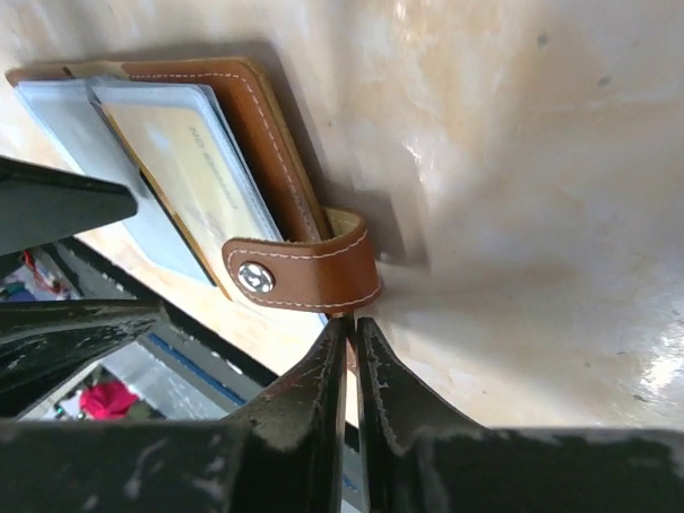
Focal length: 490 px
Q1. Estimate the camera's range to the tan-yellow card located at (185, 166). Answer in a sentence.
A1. That's 14.1 cm.

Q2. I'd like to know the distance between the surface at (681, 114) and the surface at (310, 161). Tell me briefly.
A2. About 8.1 cm, straight-line.

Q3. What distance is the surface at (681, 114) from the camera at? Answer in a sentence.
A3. Its depth is about 6.4 cm.

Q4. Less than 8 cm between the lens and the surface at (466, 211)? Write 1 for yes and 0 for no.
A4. 0

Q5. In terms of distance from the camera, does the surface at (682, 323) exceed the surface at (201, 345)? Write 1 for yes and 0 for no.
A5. 0

